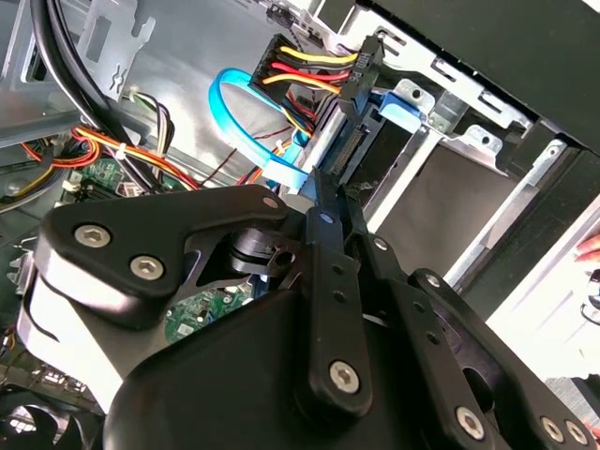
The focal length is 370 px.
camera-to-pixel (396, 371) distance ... 7.9 cm
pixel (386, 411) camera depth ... 6.9 cm
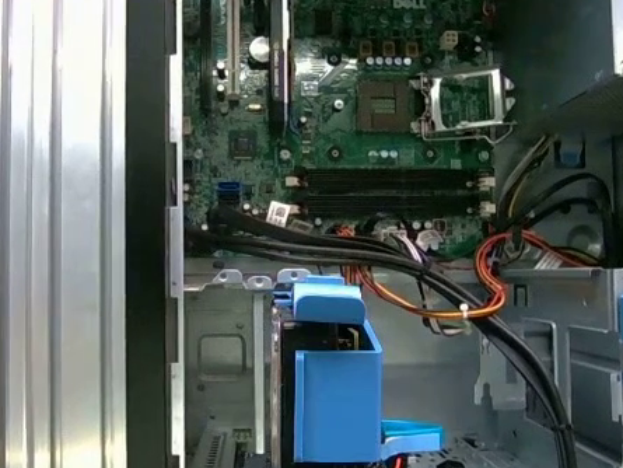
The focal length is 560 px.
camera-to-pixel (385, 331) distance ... 44.4 cm
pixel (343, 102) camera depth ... 43.6 cm
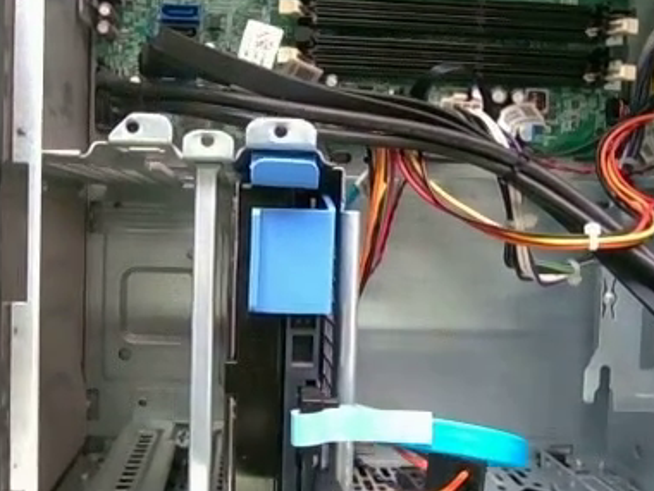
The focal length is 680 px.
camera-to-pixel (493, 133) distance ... 27.6 cm
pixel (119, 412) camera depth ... 31.5 cm
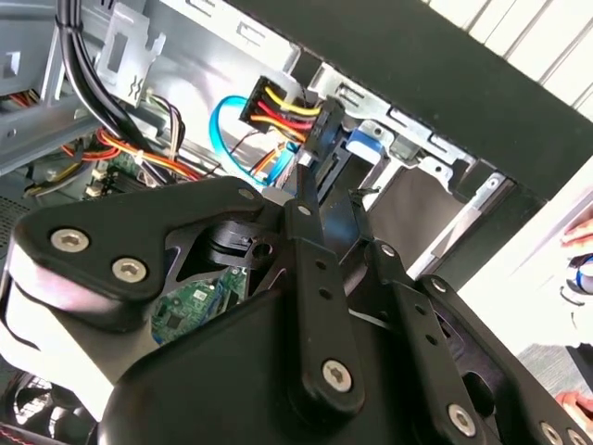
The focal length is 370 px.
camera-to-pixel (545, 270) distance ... 39.7 cm
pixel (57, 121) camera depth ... 24.6 cm
